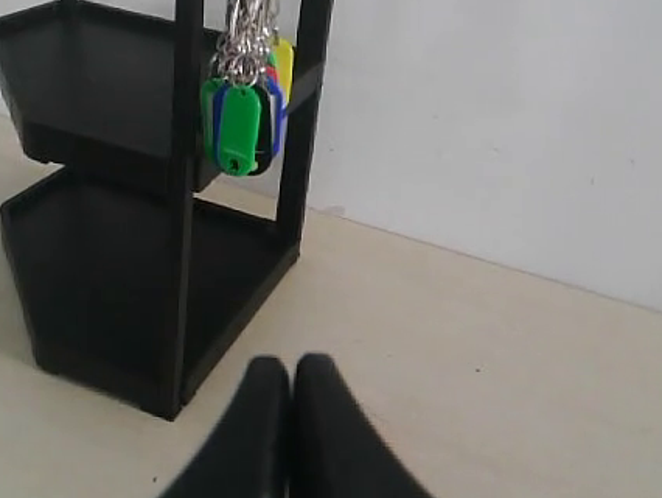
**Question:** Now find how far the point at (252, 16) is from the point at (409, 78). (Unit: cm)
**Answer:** approx 30.4 centimeters

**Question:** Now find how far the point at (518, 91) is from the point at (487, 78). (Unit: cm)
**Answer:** approx 2.7 centimeters

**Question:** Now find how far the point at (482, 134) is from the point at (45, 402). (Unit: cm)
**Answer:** approx 40.5 centimeters

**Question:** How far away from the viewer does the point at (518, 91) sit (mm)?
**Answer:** About 630 millimeters from the camera.

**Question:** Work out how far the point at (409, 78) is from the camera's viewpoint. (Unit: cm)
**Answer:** Somewhere near 65.8 centimeters.

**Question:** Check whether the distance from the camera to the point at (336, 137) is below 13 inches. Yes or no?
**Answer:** no

